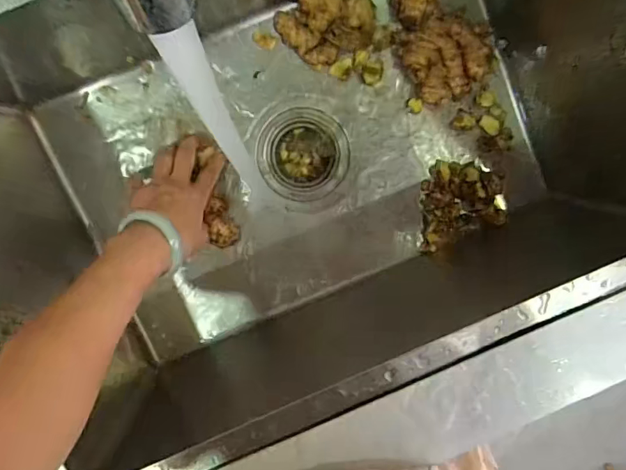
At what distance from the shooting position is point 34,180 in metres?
0.59

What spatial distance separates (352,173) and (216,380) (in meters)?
0.30

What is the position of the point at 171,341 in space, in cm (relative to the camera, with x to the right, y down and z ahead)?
(-17.1, 12.8, 59.3)

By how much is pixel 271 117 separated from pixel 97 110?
0.647ft

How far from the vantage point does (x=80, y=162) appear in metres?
0.56

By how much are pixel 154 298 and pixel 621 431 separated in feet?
5.20

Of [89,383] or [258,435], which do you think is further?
[258,435]

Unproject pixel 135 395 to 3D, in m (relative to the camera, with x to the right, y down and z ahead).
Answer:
(-0.194, 0.176, 0.539)

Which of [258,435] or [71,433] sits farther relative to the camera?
[258,435]

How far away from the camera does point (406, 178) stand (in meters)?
0.58

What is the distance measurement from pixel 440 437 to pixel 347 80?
38.8 cm

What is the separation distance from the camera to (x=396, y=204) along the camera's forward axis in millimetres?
584

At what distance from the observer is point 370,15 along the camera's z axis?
532 mm

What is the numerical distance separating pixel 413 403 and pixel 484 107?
35.9 cm

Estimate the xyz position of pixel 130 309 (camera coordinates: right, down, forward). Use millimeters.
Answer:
(-152, 62, 408)

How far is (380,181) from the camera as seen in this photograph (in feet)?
1.90

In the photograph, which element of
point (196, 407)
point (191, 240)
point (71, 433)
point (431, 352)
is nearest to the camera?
point (71, 433)

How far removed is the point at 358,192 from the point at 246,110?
165 millimetres

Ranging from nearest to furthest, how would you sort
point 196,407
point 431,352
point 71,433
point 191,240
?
point 71,433 → point 431,352 → point 191,240 → point 196,407

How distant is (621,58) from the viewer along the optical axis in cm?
39.4

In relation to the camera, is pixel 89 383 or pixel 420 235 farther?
pixel 420 235

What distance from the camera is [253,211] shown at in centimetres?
57.9

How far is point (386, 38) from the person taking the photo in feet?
1.79
